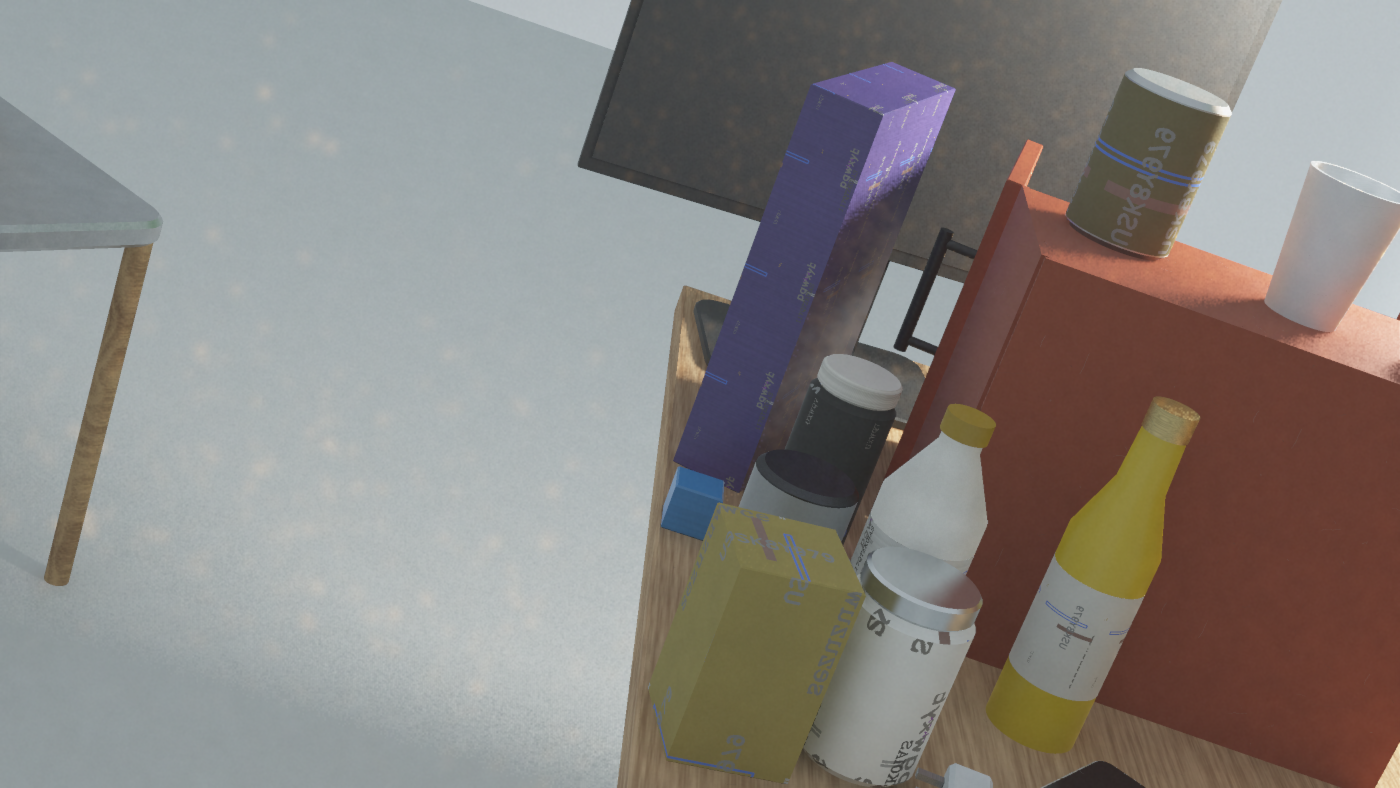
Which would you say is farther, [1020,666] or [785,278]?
[785,278]

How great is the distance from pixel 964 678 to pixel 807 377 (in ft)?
0.952

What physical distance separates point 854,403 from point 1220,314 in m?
0.238

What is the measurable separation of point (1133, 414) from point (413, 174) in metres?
2.999

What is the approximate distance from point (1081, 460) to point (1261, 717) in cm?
22.3

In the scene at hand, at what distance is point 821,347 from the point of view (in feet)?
4.894

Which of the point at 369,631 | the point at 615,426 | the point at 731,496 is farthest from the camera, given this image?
the point at 615,426

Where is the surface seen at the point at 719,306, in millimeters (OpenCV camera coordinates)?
(18, -79, 1794)

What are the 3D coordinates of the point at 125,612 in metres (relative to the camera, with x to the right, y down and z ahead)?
(-0.657, 0.250, 2.278)

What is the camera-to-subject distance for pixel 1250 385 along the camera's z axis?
4.102ft

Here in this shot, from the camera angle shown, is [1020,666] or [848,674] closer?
[848,674]

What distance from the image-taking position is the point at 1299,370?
1244 millimetres

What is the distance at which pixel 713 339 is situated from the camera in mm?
1708

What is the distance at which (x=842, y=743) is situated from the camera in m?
1.121

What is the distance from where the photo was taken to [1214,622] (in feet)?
4.292

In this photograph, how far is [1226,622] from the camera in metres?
1.307

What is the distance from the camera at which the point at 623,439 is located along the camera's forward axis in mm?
3211
